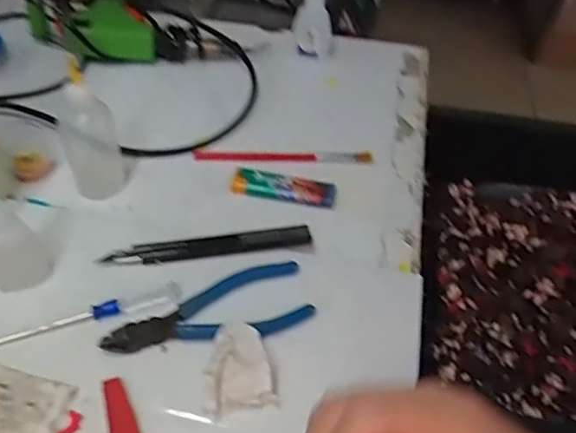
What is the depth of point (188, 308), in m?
0.352
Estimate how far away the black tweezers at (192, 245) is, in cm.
38.9
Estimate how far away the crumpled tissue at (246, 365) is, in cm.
32.6
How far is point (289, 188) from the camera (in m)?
0.430
